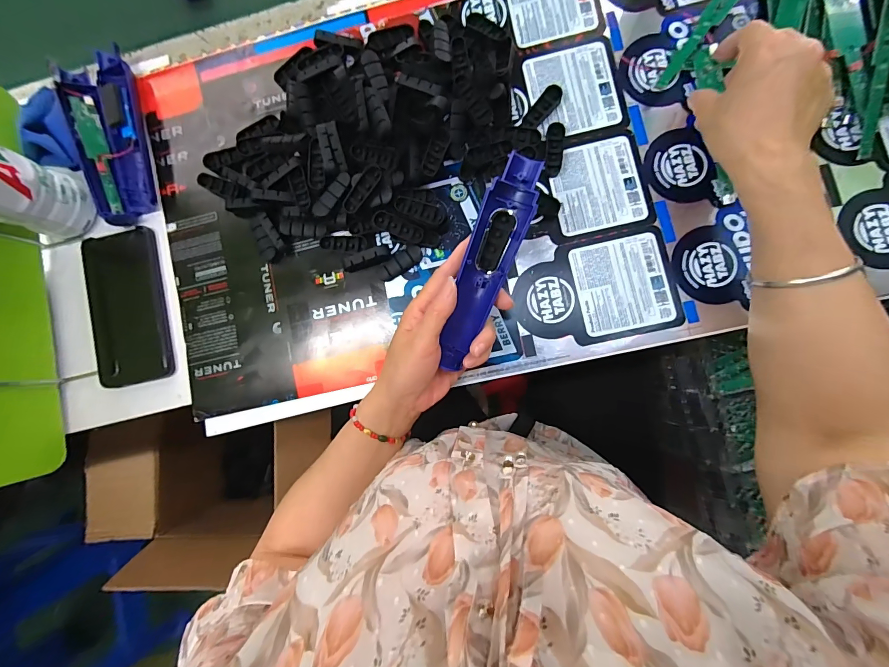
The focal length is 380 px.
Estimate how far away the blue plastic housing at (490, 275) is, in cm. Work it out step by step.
Edges: (526, 157), (451, 371)
Real span ≈ 18.4 cm
Span in pixels = √((526 - 451)² + (371 - 157)²) = 227 px
Distance = focal length × real span / span in pixels = 380 × 18.4 / 227 = 30.8 cm
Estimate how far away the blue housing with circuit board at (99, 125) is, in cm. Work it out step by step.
Edges: (97, 51), (150, 213)
Real span ≈ 17.6 cm
Span in pixels = √((150 - 97)² + (213 - 51)²) = 170 px
Distance = focal length × real span / span in pixels = 380 × 17.6 / 170 = 39.3 cm
